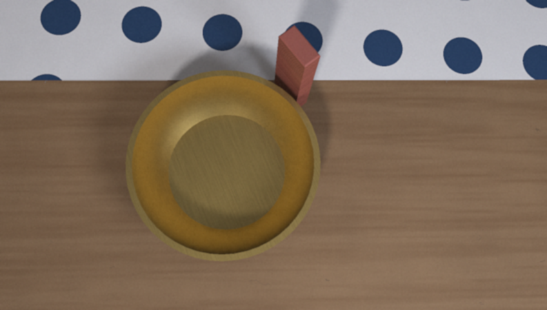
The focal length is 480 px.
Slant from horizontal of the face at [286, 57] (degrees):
90 deg
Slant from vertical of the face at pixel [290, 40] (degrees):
90 deg
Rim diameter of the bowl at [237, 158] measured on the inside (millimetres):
106 millimeters
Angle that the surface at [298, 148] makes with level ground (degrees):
57 deg
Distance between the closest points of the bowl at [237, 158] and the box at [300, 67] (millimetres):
4 millimeters
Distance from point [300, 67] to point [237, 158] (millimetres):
84 millimeters
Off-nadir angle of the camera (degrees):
12 deg
